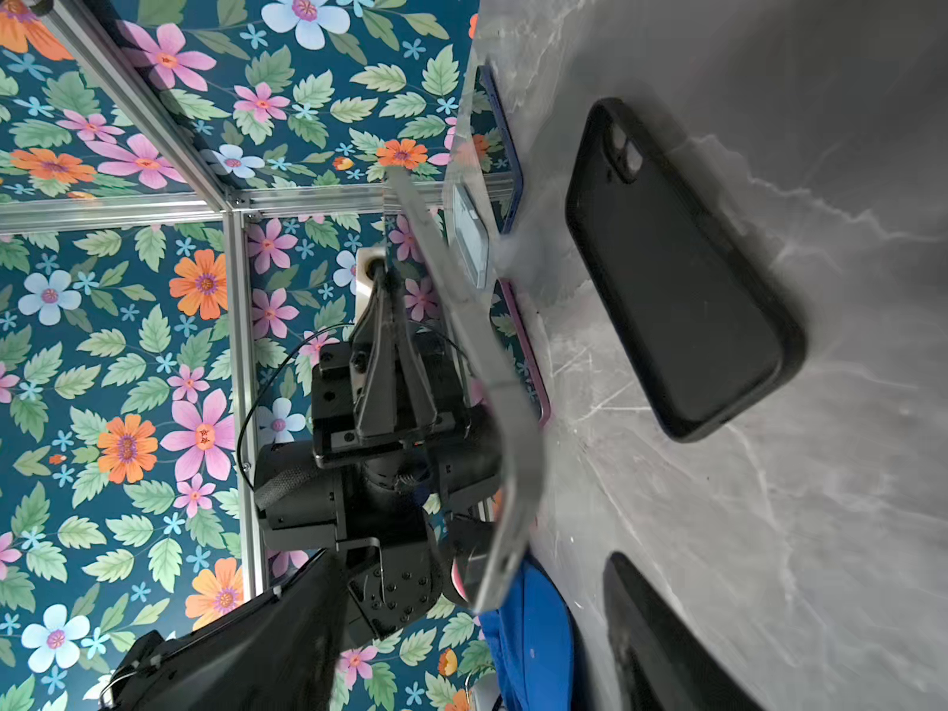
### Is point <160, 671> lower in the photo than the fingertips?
Yes.

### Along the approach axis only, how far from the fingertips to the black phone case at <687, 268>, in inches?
4.0 in.

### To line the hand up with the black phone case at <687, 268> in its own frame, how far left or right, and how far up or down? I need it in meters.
Right by 0.093 m, up by 0.039 m.

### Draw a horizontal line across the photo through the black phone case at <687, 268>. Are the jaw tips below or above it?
Below.

